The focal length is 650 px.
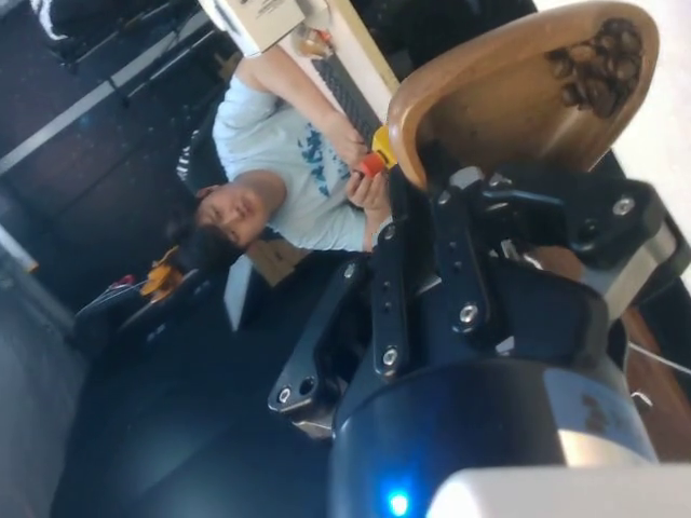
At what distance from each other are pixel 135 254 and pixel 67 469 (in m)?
1.803

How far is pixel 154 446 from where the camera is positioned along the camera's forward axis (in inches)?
107.98

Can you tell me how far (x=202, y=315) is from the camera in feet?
12.380

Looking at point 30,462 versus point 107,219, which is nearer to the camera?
point 30,462

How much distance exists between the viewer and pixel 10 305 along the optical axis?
3.881m

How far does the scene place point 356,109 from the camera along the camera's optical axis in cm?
126.1

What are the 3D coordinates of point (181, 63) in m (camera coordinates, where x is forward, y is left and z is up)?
(4.264, 1.071, 1.337)

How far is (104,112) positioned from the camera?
13.792 feet

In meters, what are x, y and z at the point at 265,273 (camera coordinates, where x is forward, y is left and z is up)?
(3.271, 0.414, -0.017)

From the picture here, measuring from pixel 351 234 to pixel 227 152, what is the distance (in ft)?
1.275

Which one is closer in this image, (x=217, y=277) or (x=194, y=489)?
(x=194, y=489)

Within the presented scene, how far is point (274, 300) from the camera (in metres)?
3.302

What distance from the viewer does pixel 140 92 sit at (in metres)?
4.238

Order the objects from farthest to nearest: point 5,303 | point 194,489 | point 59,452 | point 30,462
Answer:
point 5,303 → point 59,452 → point 30,462 → point 194,489

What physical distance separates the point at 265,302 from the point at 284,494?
1.454 meters

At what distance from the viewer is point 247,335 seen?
3148 millimetres

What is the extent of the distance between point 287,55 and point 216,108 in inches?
16.07

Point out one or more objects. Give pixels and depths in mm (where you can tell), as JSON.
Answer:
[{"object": "light shirt", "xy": [281, 140], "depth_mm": 1689}, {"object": "cup", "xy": [519, 86]}]
